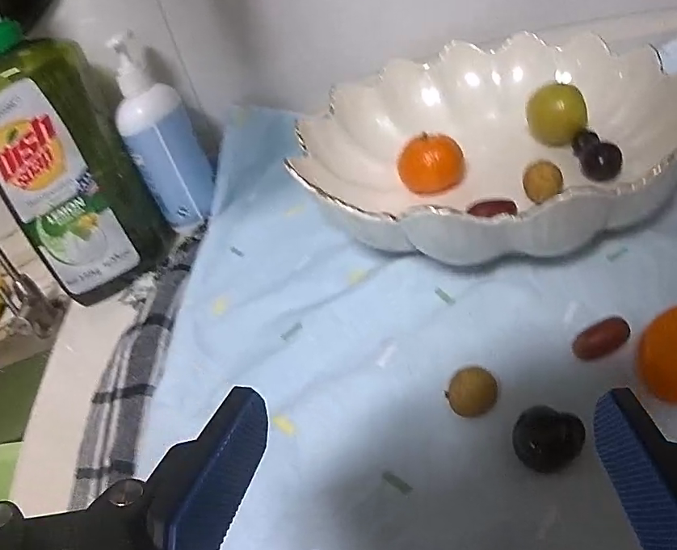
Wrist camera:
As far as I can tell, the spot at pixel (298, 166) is 30.7 centimeters from the camera.
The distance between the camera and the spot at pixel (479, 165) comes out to 35.2 centimeters.
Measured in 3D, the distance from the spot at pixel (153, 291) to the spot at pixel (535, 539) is 30.7 centimeters.
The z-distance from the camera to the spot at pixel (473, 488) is 18.3 centimeters.
